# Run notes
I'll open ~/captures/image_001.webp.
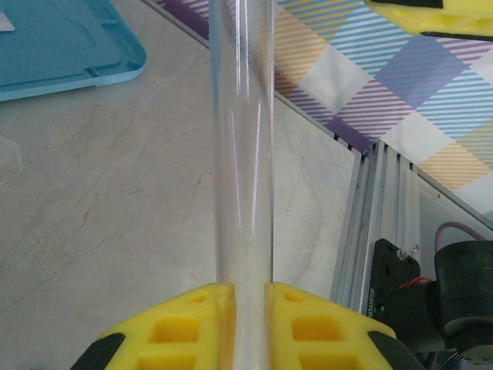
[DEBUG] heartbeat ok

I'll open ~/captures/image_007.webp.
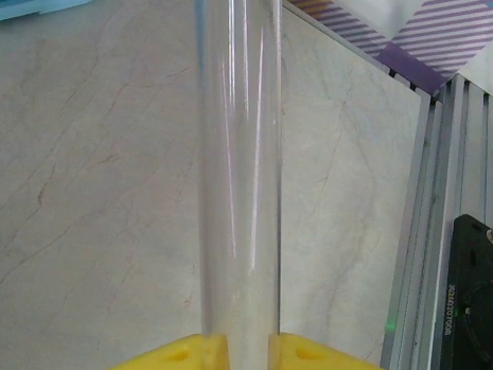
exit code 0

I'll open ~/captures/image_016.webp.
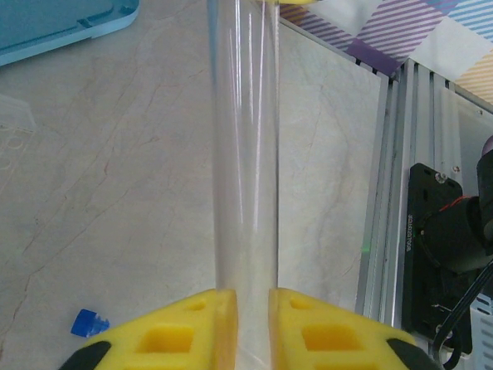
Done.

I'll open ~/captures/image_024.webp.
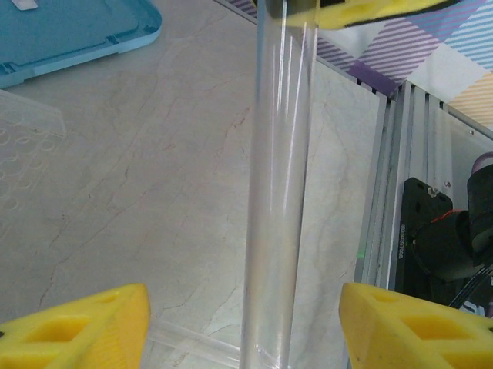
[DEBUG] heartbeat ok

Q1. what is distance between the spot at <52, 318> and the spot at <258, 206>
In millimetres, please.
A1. Approximately 55 mm

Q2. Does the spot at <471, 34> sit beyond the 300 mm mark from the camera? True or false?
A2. True

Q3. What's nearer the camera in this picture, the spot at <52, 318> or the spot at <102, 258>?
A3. The spot at <52, 318>

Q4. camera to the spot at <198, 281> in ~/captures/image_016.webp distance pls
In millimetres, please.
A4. Approximately 252 mm

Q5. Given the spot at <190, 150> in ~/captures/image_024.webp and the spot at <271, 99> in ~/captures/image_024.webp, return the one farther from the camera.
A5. The spot at <190, 150> in ~/captures/image_024.webp

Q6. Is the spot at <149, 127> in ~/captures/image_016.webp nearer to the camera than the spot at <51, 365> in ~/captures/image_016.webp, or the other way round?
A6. The spot at <51, 365> in ~/captures/image_016.webp

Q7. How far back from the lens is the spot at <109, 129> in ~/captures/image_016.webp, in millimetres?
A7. Approximately 284 mm

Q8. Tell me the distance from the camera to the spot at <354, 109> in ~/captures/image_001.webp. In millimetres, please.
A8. Approximately 517 mm

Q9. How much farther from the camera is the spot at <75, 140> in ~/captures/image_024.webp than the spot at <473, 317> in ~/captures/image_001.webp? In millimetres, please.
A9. 43 mm

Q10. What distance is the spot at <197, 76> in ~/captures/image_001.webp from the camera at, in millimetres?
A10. Approximately 400 mm

